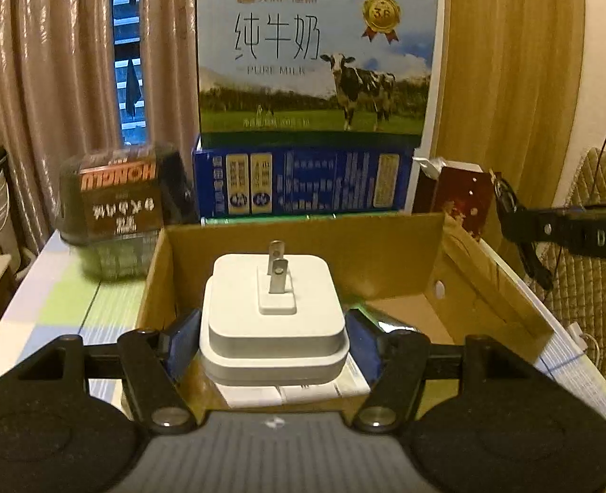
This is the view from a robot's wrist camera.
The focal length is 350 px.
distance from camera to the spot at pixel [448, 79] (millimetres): 600
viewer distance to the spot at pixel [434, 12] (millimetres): 328
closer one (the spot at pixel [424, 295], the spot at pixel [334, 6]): spot at pixel [334, 6]
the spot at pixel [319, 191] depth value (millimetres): 442
